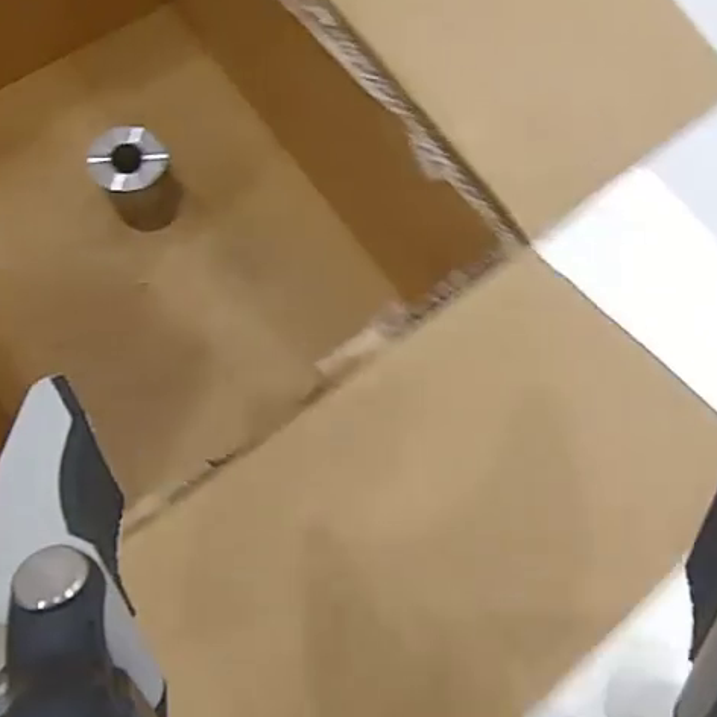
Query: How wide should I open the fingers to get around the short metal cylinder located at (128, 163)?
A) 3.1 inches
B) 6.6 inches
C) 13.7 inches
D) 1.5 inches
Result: D) 1.5 inches
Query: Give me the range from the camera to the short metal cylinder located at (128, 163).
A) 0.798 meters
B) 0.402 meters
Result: B) 0.402 meters
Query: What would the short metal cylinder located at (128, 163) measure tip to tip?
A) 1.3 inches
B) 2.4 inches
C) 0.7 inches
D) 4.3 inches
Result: B) 2.4 inches
